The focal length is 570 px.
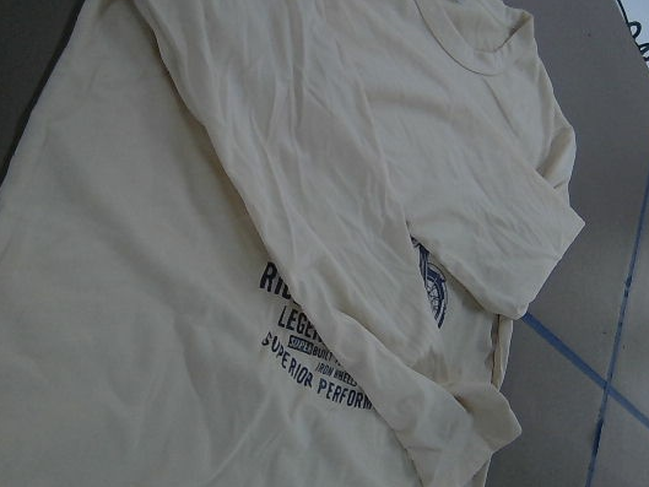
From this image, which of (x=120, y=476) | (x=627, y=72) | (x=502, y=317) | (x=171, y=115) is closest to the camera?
(x=120, y=476)

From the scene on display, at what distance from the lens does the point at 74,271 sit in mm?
252

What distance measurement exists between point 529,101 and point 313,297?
1.024 ft

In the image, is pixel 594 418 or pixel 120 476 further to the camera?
pixel 594 418

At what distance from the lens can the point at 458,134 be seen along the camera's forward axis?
1.458ft

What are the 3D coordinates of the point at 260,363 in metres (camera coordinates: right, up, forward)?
(-0.035, -0.066, 0.313)

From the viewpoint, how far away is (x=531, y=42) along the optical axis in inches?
20.12

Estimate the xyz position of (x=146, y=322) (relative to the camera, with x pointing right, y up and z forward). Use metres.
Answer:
(-0.085, -0.038, 0.274)

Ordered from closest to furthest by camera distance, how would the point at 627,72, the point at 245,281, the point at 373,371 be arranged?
the point at 245,281 → the point at 373,371 → the point at 627,72

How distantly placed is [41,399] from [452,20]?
383 millimetres

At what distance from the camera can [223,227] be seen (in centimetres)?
30.5

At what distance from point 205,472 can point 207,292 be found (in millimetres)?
93

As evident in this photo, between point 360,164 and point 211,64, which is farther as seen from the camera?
point 360,164

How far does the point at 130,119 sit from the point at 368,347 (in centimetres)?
19.2

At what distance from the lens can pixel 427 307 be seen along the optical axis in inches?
16.10

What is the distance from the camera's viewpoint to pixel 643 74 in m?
0.71

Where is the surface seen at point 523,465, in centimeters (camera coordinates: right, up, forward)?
(17.8, -19.9, 50.5)

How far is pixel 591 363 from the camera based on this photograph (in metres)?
0.60

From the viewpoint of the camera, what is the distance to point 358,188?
1.214 feet

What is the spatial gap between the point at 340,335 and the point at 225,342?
7.5cm

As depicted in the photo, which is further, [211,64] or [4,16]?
[211,64]

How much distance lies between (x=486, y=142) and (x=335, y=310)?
0.21 metres

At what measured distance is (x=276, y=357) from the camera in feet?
1.06
